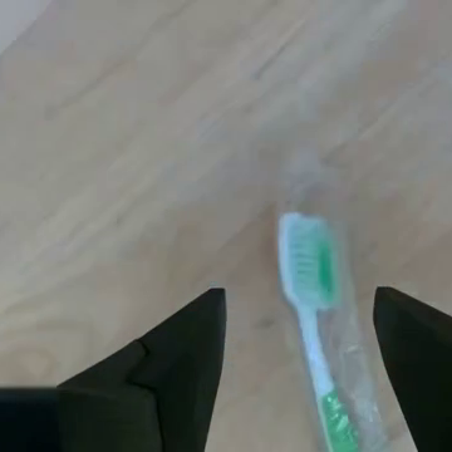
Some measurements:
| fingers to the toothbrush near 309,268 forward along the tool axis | 3.6 cm |
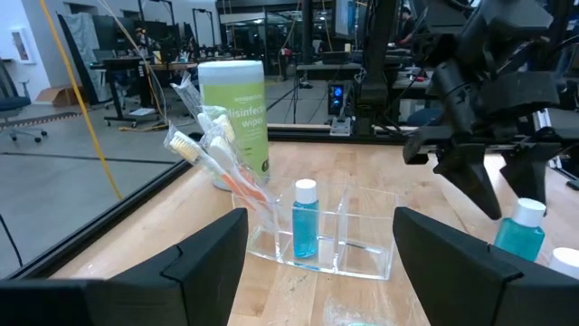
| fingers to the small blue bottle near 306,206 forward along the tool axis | 18.5 cm |
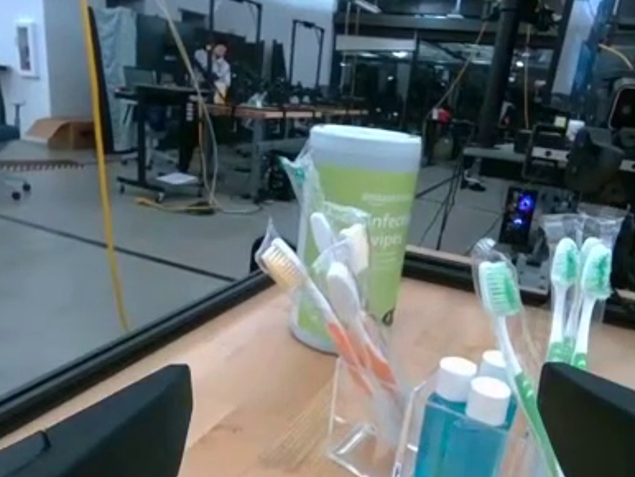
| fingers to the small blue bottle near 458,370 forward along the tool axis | 18.9 cm |
